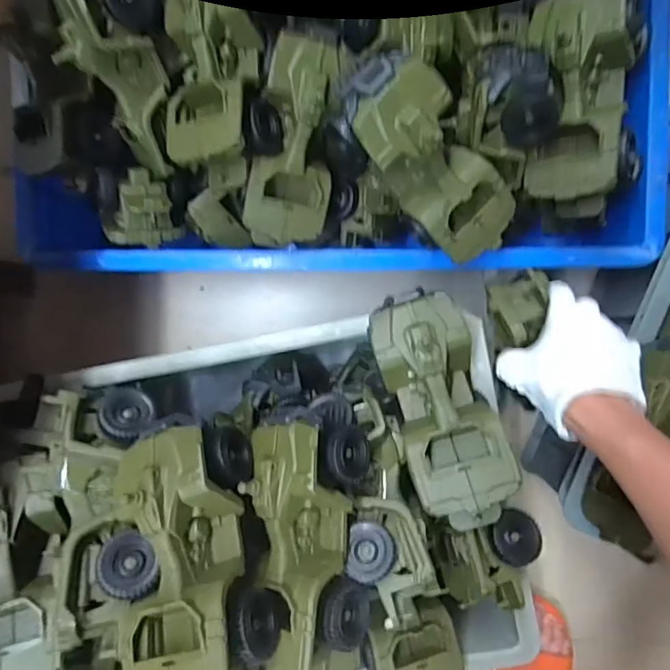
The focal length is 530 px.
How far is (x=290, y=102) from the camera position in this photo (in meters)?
0.46

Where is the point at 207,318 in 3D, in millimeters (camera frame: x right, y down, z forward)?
(-166, -22, 682)

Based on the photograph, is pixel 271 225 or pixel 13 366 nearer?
pixel 271 225

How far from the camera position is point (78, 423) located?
410 mm

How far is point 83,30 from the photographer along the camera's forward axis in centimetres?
43.8

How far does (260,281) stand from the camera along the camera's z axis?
68.0 cm

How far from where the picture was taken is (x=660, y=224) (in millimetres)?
509

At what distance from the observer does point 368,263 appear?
54.7 cm

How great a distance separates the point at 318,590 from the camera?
0.36 metres

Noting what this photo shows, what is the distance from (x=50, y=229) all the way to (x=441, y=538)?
50.6 cm

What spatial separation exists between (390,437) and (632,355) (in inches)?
8.33

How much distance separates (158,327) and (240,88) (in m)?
0.36

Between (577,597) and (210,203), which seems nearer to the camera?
(210,203)

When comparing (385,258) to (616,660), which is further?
(616,660)

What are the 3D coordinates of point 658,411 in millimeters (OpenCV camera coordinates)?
(270, 64, 439)

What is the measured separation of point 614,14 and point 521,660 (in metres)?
0.57

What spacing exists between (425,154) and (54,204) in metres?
0.40

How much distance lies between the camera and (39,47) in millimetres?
490

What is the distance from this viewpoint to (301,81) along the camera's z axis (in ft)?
1.48

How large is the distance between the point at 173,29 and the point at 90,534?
1.378 ft

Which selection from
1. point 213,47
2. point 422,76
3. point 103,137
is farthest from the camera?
point 103,137

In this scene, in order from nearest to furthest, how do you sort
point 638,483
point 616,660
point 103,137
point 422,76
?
1. point 638,483
2. point 422,76
3. point 103,137
4. point 616,660

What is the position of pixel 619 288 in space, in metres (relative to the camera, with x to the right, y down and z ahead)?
(0.343, -0.056, 0.635)
